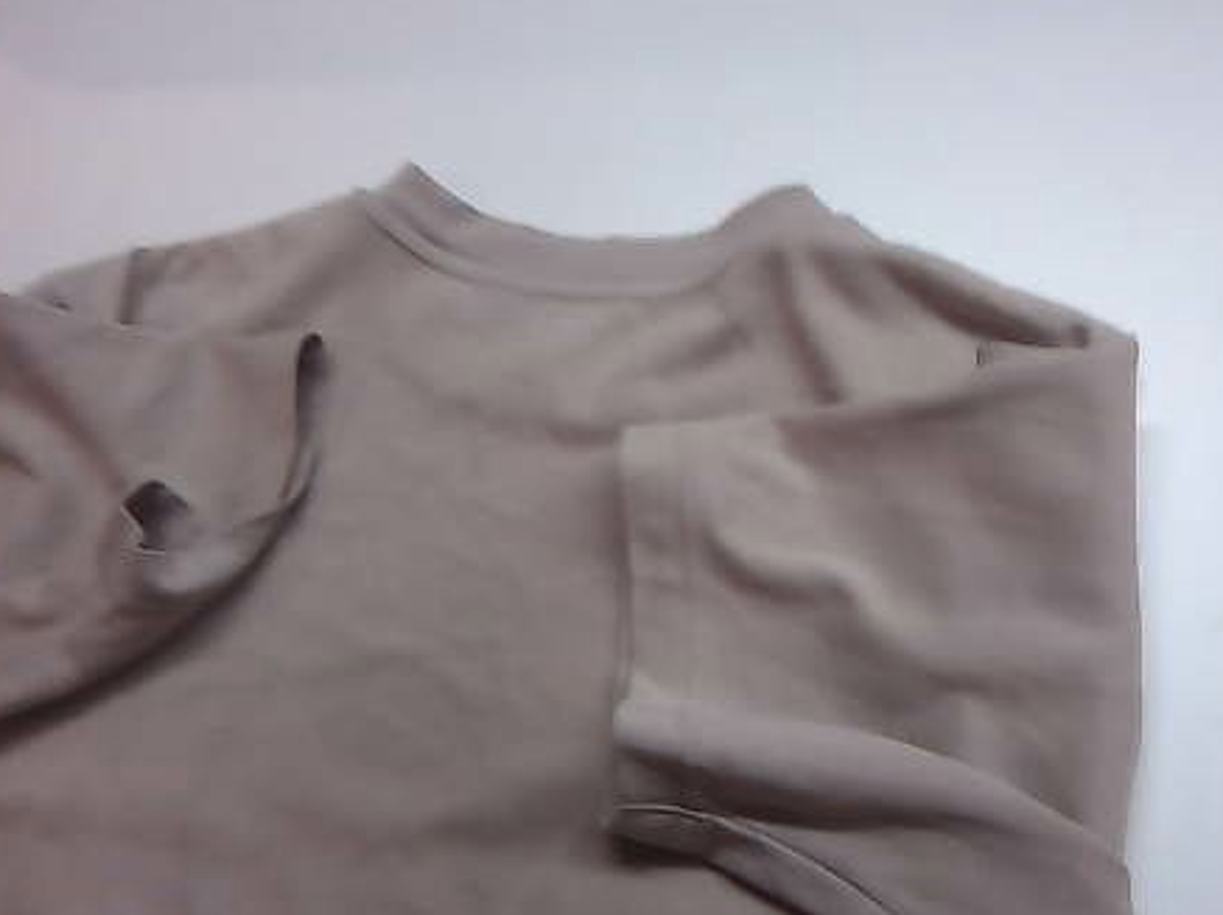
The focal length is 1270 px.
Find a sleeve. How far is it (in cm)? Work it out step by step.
Pixel: (877, 717)
Edge pixels: (615, 796), (1132, 763)
Size in pixels = sqrt((1132 - 615)^2 + (796 - 763)^2) = 518 px
Physical size: about 14.7 cm
Distance from the camera = focal length * physical size / size in pixels = 1270 * 14.7 / 518 = 36.0 cm
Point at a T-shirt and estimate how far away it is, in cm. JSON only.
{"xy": [572, 661], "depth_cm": 42.3}
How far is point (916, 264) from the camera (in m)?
0.42
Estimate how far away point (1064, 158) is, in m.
0.44
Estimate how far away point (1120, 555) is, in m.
0.36
